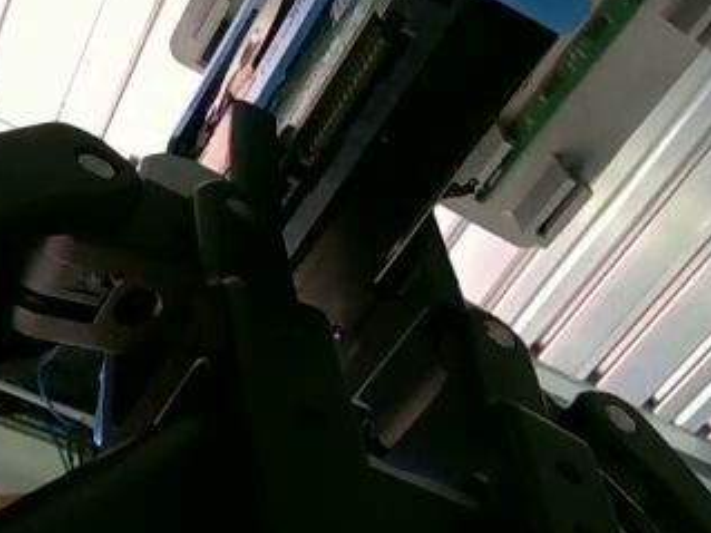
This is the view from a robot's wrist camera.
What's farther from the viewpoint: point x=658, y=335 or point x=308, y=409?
Point x=658, y=335
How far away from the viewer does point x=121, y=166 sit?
4.4 inches
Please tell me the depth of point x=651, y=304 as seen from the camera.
19.0 inches
